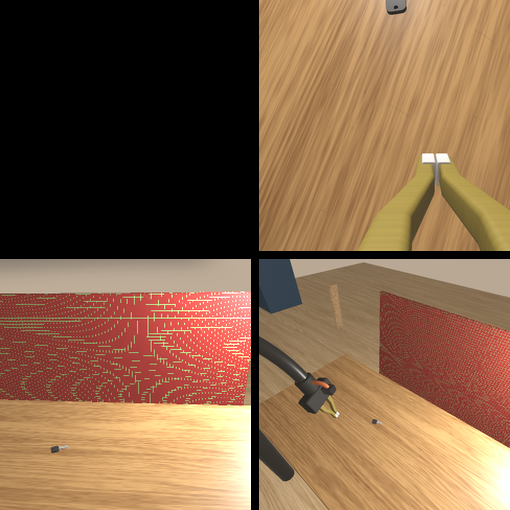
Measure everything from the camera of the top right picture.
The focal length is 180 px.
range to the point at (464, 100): 13.6 cm.
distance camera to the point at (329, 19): 18.8 cm.
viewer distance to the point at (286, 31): 19.9 cm.
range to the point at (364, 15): 17.7 cm.
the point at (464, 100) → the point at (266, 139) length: 17.0 cm.
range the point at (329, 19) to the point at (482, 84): 15.2 cm.
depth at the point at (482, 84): 13.4 cm.
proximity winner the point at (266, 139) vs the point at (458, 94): The point at (458, 94).
